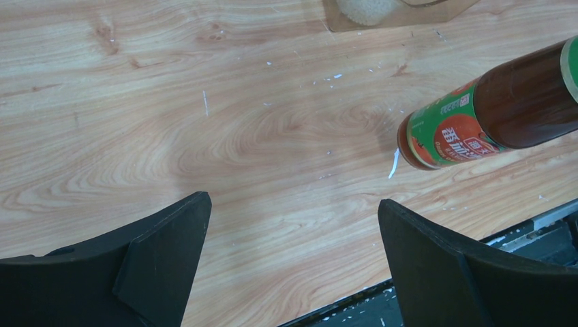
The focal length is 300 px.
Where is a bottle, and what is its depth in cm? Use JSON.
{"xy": [512, 110], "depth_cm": 16.5}
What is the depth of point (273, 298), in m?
0.27
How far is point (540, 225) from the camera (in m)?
0.35
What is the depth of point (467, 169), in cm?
32.8
